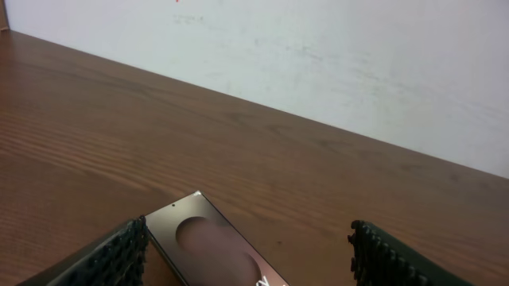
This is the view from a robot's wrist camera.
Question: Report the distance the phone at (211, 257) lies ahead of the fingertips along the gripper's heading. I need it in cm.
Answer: 10.5

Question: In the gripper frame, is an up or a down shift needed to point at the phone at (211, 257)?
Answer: down

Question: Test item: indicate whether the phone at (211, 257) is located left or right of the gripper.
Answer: left

